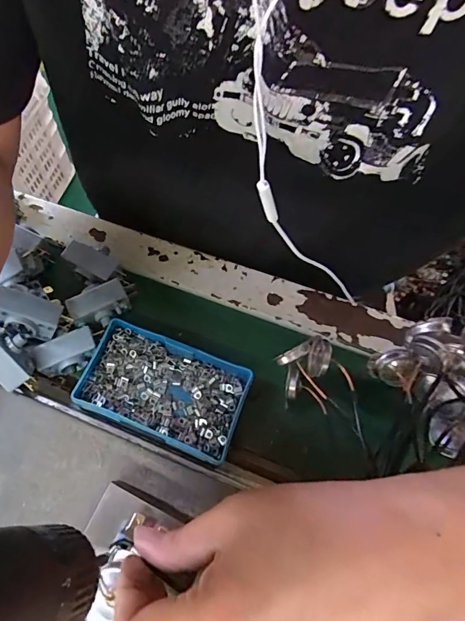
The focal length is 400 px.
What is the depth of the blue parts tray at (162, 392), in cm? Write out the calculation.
Endpoints: (88, 362), (238, 422)
Real span ≈ 11.9 cm
Span in pixels = sqrt((238 - 88)^2 + (422 - 362)^2) = 162 px
Depth = focal length * real span / span in pixels = 400 * 11.9 / 162 = 29.4 cm
